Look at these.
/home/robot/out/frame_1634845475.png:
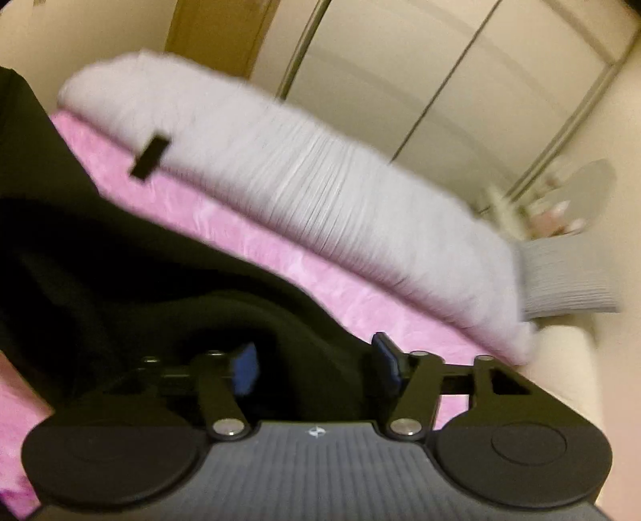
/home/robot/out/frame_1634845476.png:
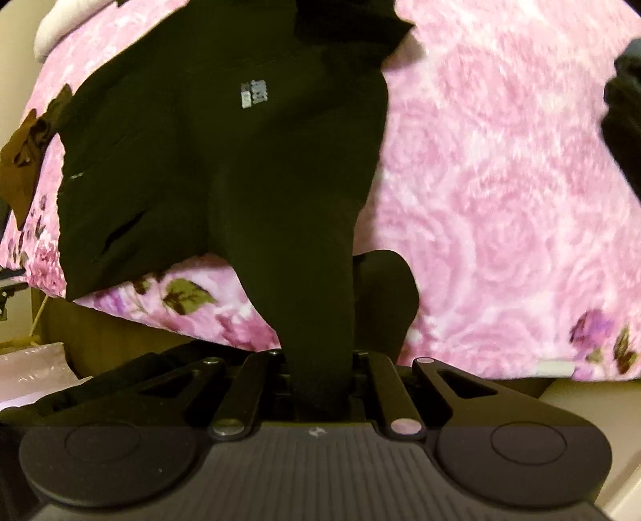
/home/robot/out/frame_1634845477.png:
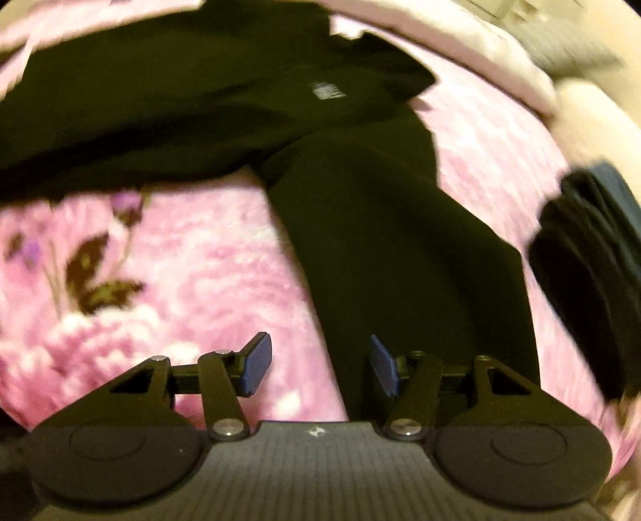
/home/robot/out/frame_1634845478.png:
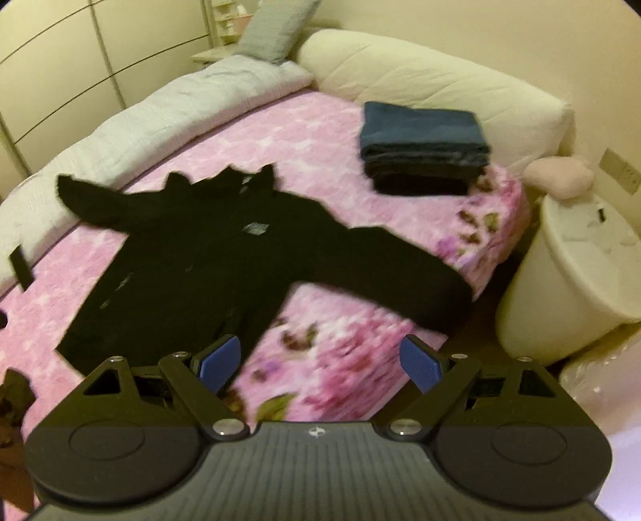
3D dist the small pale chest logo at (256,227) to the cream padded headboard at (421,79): 73.4 cm
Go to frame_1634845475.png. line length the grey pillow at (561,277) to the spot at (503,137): 116.7 cm
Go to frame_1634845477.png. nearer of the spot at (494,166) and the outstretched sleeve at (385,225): The outstretched sleeve at (385,225)
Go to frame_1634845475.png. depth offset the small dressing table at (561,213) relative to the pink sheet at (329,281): 36.3 cm
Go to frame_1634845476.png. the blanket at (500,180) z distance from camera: 24.4 cm
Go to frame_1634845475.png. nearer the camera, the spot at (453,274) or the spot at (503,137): The spot at (453,274)
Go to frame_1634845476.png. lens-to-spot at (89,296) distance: 37.5 cm
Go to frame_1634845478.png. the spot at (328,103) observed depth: 105.5 cm
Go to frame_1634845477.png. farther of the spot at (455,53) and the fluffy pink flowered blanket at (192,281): The spot at (455,53)
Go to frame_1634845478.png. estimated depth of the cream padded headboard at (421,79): 80.9 cm
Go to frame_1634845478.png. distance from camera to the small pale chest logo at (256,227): 68.0 cm
